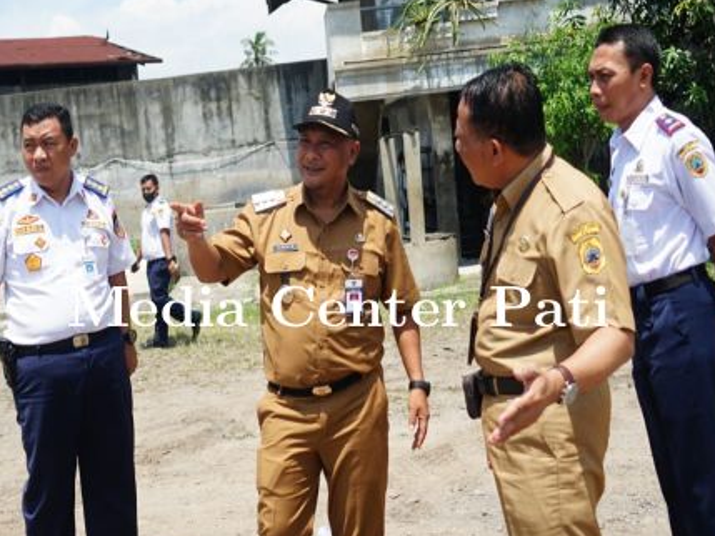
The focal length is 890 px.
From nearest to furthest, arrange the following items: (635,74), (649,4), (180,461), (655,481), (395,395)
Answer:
1. (635,74)
2. (655,481)
3. (180,461)
4. (395,395)
5. (649,4)

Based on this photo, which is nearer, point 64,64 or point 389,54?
point 389,54

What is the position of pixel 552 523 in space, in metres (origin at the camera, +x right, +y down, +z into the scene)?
(0.46, 0.60, 2.18)

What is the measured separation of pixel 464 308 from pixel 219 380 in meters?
3.23

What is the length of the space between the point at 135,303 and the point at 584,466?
849cm

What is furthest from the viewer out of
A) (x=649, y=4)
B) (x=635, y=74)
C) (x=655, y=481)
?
(x=649, y=4)

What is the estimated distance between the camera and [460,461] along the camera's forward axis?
4.88 metres

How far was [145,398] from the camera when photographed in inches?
264

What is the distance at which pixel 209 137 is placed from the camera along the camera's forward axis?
16107 millimetres

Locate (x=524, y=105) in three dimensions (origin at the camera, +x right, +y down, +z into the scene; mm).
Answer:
(417, -410, 2254)

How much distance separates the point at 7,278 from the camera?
3.39m

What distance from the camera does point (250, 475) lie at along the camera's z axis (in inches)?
194

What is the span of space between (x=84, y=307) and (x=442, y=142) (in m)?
10.1

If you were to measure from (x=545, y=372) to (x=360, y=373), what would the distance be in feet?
3.29

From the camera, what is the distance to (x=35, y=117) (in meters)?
3.37

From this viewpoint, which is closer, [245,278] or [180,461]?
[180,461]

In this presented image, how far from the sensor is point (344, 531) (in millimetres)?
2903

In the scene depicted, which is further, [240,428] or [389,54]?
[389,54]

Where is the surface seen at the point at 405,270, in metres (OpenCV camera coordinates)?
(0.16, 0.01, 3.10)

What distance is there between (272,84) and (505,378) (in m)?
14.2

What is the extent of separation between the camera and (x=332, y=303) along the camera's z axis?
113 inches

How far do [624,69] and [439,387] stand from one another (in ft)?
13.1

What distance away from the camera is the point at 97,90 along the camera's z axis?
1620 cm
